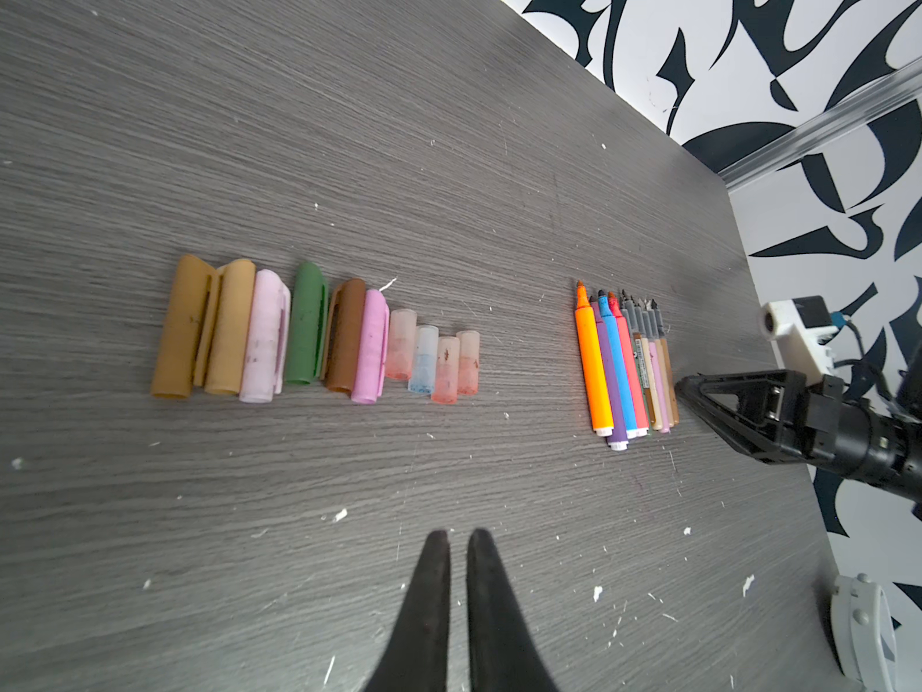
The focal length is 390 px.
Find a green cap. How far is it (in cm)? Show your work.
Position in the image: (309, 296)
Endpoints: (301, 383), (314, 264)
Size in pixels = √((314 − 301)² + (383 − 264)²) = 120 px
Physical size ≈ 5.8 cm
Depth = focal length × physical size ÷ size in pixels = 390 × 5.8 ÷ 120 = 18.9 cm
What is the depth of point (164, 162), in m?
0.185
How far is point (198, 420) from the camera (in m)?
0.166
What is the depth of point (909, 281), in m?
0.556
